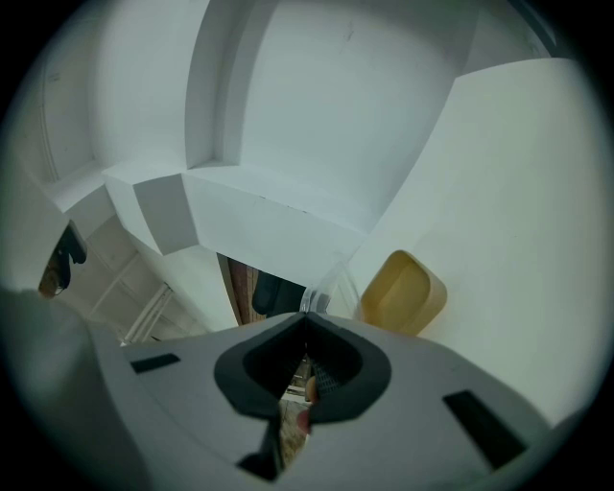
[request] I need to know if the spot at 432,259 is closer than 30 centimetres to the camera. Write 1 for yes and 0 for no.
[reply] 1
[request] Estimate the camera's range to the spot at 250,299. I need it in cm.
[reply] 140.9 centimetres
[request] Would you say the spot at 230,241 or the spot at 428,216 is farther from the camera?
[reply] the spot at 230,241
